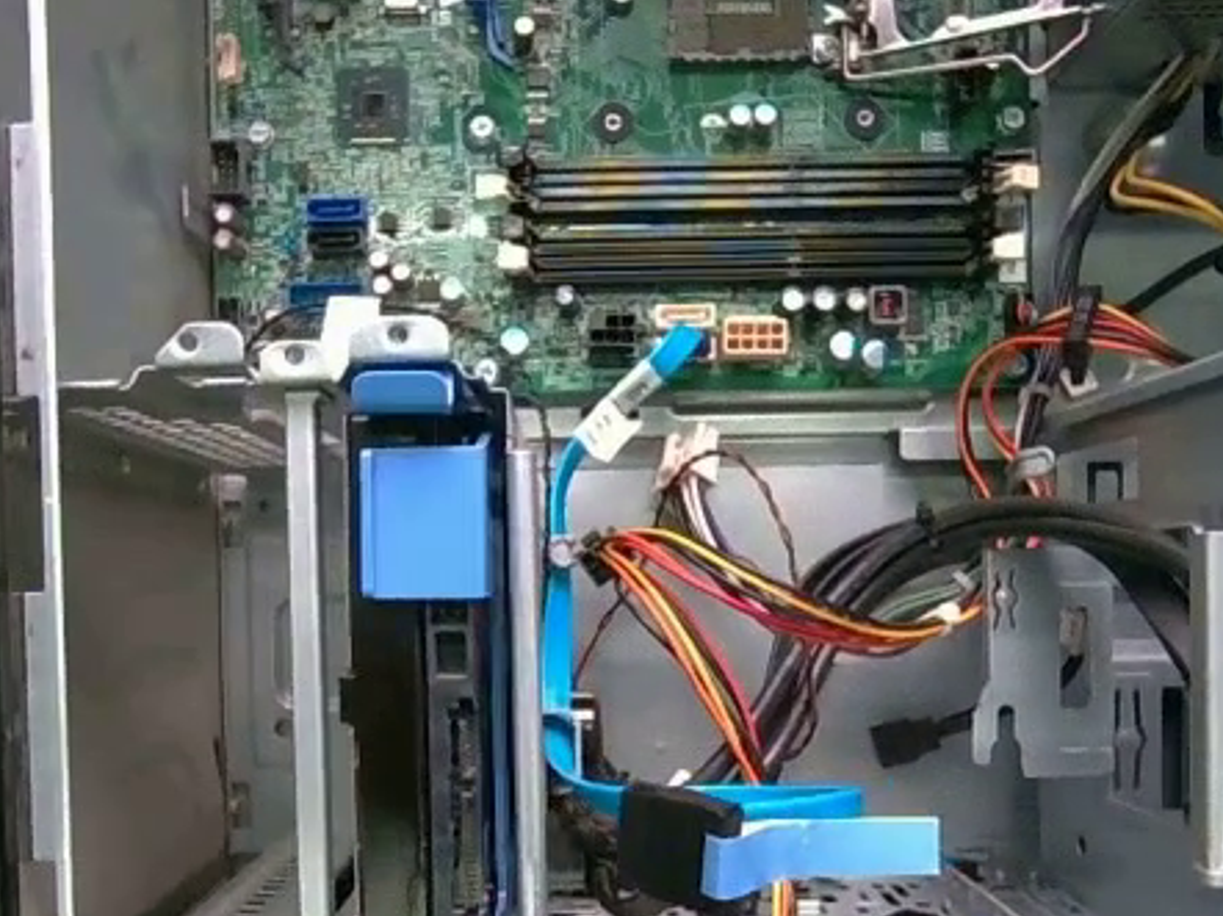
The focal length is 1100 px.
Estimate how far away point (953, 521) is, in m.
0.28
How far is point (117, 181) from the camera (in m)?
0.27
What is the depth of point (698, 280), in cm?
32.1
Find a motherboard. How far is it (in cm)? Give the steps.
Pixel: (582, 142)
Edge pixels: (214, 164), (1019, 164)
Span in pixels = 1019 - 214 = 805 px
Physical span ≈ 23.4 cm
Distance = focal length × physical span / span in pixels = 1100 × 23.4 / 805 = 32.0 cm
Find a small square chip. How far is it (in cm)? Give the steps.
Pixel: (372, 92)
Edge pixels: (372, 67), (372, 142)
Span in pixels = 142 - 67 = 75 px
Physical span ≈ 2.2 cm
Distance = focal length × physical span / span in pixels = 1100 × 2.2 / 75 = 32.3 cm
